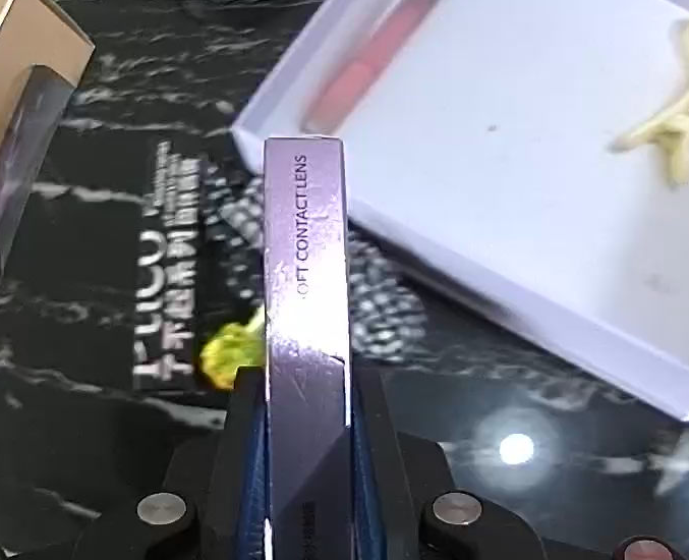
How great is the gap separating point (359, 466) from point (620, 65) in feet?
0.900

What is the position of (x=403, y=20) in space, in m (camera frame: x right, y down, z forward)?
(0.031, -0.130, 0.298)

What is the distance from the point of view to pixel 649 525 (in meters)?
0.231

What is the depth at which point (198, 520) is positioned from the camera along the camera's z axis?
0.262 ft

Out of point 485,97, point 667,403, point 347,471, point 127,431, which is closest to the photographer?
point 347,471

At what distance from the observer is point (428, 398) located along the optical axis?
0.837 ft

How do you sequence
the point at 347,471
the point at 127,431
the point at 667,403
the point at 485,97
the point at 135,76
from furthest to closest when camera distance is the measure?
the point at 135,76
the point at 485,97
the point at 127,431
the point at 667,403
the point at 347,471

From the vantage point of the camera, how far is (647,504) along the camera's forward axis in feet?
0.767

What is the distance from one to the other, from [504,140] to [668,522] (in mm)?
190

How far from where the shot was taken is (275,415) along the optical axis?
10.8 cm

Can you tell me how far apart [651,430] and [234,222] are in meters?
0.198

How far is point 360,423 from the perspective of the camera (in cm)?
10.5

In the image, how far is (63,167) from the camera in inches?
11.78

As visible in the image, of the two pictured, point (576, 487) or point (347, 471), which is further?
point (576, 487)

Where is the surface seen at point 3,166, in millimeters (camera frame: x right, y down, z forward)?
(-81, -26, 132)

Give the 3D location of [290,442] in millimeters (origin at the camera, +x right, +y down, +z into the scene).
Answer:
(-9, 28, 107)

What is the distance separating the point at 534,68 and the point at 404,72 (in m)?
0.067

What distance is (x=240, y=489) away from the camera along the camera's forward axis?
3.35 inches

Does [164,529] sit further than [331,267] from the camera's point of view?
No

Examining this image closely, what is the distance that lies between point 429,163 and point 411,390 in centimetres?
10.2

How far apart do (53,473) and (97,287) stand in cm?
9.0

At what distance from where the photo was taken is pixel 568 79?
290 mm

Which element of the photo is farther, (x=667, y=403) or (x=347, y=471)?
(x=667, y=403)
